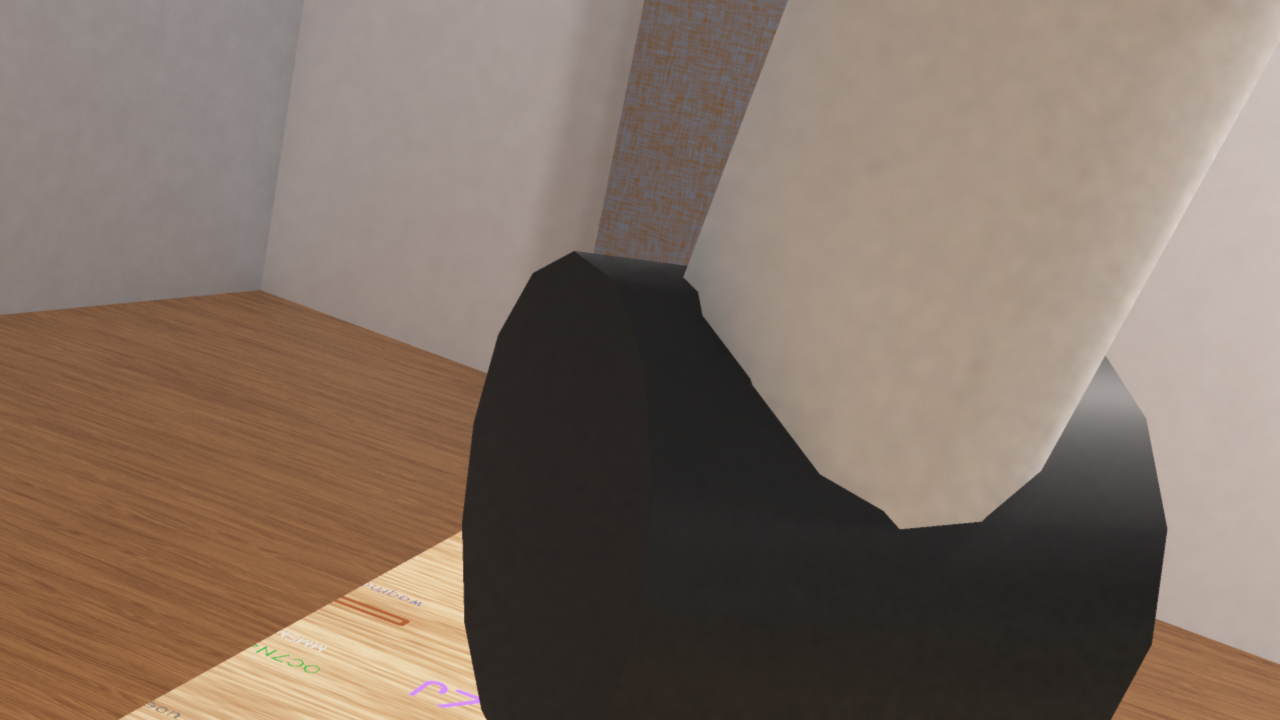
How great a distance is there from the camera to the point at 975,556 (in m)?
0.276

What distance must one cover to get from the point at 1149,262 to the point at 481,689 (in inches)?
6.13

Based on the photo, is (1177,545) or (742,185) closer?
(742,185)

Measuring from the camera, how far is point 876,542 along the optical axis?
0.267 metres

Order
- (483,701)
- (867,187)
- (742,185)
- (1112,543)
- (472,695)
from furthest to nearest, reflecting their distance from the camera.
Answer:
1. (472,695)
2. (483,701)
3. (1112,543)
4. (742,185)
5. (867,187)

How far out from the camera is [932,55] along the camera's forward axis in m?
0.232

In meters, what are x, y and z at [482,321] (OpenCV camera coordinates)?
(-0.425, -0.104, 4.176)

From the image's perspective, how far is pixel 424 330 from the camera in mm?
4277

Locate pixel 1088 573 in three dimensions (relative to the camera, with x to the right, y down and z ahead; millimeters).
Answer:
(83, 39, 286)

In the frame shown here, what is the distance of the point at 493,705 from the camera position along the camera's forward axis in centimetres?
31.0

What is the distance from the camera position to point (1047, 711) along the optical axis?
11.59 inches

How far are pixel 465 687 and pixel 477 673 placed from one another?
0.330 m

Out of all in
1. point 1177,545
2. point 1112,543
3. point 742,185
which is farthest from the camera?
point 1177,545

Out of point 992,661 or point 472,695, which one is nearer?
point 992,661

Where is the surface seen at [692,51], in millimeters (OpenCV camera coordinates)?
(119, -698, 3503)

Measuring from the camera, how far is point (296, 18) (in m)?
4.359

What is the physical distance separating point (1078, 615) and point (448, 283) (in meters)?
3.987

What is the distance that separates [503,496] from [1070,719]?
0.119 meters

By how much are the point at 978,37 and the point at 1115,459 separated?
10.2cm

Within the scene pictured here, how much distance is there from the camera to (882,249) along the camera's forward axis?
246 mm

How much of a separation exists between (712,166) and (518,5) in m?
0.832

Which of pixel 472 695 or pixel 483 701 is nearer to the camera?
pixel 483 701

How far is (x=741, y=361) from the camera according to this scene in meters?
0.267
